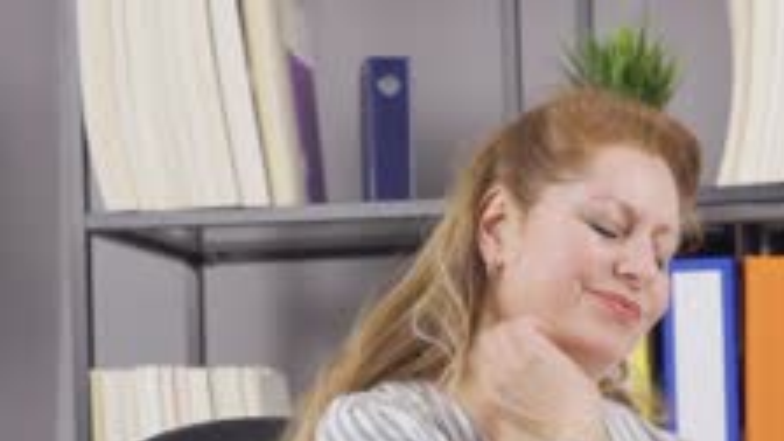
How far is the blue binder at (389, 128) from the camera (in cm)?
344.6
